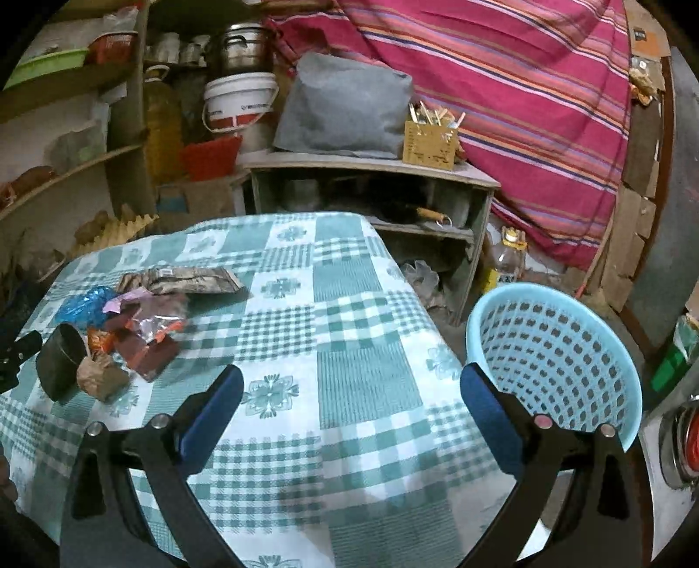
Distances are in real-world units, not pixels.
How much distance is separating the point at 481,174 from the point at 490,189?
11.1 centimetres

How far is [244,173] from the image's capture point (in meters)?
0.753

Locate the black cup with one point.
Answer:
[61, 358]

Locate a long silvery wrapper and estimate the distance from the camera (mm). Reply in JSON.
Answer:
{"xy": [184, 280], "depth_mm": 270}

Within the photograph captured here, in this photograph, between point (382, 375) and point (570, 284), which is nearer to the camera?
point (382, 375)

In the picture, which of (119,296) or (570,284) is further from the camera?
(570,284)

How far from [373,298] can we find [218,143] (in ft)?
2.399

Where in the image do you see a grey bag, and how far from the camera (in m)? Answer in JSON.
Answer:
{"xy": [345, 109], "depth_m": 0.693}

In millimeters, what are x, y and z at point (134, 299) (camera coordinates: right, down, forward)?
(-234, 13, 223)

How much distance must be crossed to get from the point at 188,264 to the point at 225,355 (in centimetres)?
21.7

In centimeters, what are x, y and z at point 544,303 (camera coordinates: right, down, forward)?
(26.7, 2.3, 30.1)

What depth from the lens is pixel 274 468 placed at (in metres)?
0.150

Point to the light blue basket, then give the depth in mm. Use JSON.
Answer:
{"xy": [555, 354], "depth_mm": 307}

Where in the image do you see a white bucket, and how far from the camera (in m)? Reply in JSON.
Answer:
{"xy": [240, 105], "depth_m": 0.759}

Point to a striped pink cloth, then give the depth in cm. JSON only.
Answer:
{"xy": [503, 88], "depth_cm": 73.2}

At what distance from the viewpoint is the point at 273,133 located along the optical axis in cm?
91.5

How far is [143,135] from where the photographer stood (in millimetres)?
552

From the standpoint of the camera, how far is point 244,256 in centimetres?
38.8

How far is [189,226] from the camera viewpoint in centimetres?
74.3

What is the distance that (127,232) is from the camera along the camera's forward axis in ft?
2.001

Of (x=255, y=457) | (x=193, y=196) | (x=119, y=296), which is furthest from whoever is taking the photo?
(x=193, y=196)

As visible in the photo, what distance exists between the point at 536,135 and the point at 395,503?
128.6 cm

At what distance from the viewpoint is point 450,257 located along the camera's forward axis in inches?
39.92
